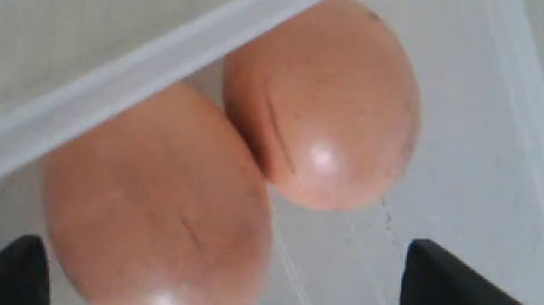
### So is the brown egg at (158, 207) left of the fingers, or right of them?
left

